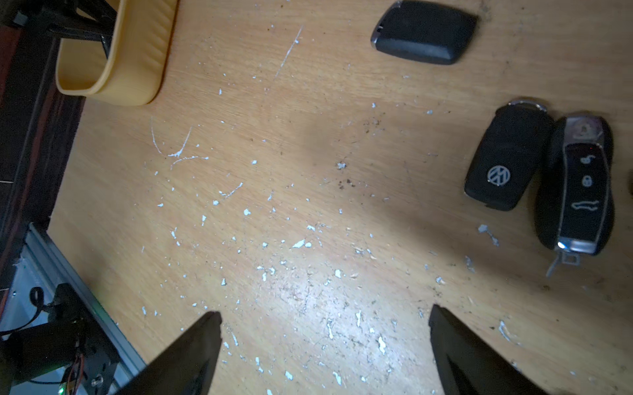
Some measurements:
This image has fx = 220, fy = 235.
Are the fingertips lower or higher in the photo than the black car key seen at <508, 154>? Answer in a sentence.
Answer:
In the photo, the fingertips appear lower than the black car key seen at <508, 154>.
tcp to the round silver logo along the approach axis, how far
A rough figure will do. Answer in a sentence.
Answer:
For the fingertips to be even with the round silver logo, the arm must advance 7 cm.
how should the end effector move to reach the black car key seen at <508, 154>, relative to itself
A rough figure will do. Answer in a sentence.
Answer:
My fingers reach the black car key seen at <508, 154> once I move 12 cm right, 5 cm up and 8 cm forward.
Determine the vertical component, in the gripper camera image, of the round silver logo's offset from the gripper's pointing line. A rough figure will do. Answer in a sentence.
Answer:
The vertical component of the round silver logo's offset from the gripper axis, in the wrist image, is 4 cm up.
